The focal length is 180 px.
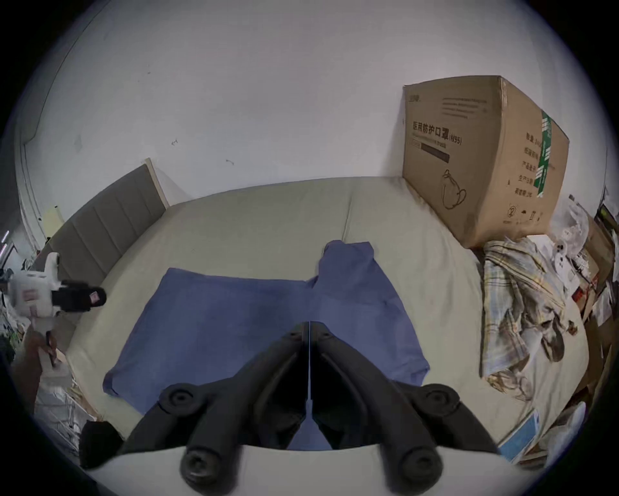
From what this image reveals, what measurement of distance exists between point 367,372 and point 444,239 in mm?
554

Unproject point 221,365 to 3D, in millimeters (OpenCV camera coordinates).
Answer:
(-159, 212, 265)

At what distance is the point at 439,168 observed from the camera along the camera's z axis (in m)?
0.509

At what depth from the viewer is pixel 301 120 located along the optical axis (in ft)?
2.420

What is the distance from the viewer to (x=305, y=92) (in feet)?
2.119

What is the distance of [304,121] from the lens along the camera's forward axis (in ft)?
2.428

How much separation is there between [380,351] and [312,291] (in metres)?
0.181

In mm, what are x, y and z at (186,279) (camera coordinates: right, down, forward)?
(-351, 90, 444)

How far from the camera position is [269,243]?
527mm

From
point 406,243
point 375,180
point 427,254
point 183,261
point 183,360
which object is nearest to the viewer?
point 183,360

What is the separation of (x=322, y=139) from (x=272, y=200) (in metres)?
0.395

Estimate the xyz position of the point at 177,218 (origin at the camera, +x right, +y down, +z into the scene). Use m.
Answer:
(-0.696, -0.156, 0.799)

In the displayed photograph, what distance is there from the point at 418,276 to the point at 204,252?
2.025 feet

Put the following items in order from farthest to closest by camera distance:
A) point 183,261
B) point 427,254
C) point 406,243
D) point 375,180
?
point 375,180 > point 183,261 > point 406,243 > point 427,254

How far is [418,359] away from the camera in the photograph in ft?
0.774

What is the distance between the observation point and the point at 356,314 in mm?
324

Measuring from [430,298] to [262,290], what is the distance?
0.366m

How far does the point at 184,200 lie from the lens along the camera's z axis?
1.010 metres

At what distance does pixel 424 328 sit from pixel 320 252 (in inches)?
11.89

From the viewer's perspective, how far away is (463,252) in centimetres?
40.5

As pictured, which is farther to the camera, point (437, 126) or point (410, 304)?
point (437, 126)

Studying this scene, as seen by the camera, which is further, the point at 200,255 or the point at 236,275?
the point at 200,255
